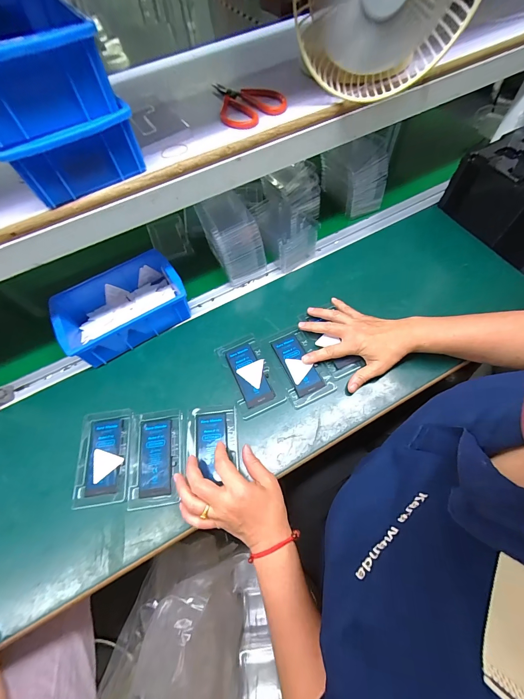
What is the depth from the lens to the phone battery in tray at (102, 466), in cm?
41.9
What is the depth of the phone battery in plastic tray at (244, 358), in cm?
46.4
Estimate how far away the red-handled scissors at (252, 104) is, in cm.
40.5
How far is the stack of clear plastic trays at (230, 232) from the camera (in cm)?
51.9
